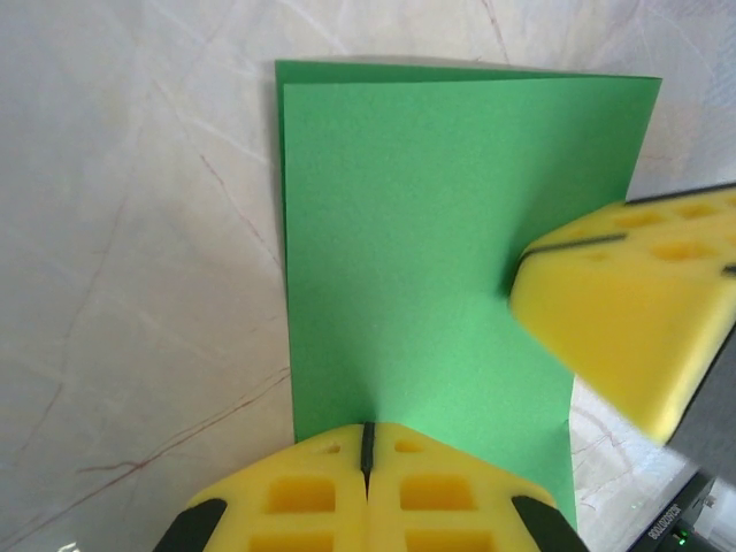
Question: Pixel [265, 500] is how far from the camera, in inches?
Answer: 2.6 in.

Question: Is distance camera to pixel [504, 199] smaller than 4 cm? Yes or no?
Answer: No.

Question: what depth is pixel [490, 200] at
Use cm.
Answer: 8.9 cm.

